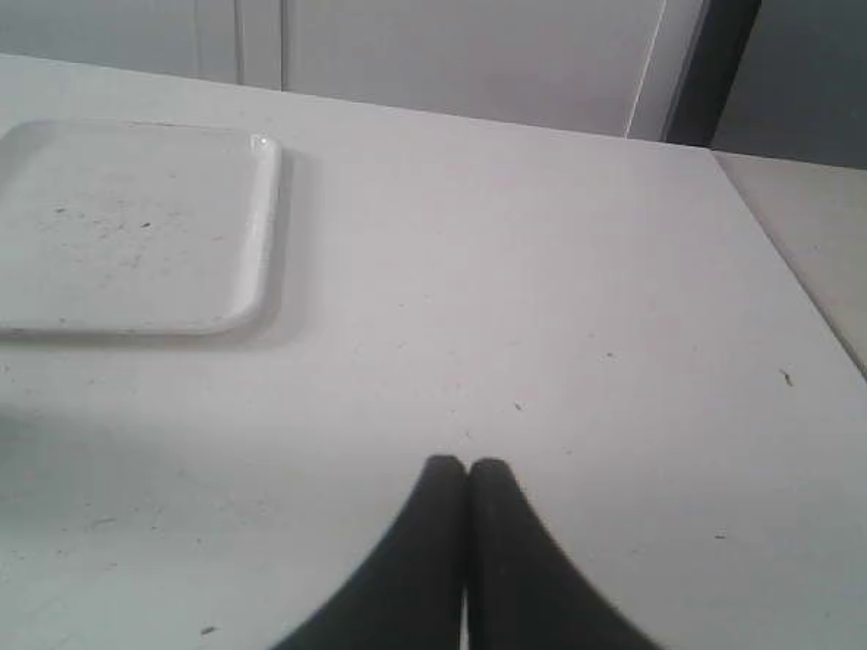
Quick one: depth of the white tray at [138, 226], in m?
Answer: 0.475 m.
How far laterally do the gripper fingers have to travel to be aligned with the white tray, in m?
Answer: Left: 0.209 m.
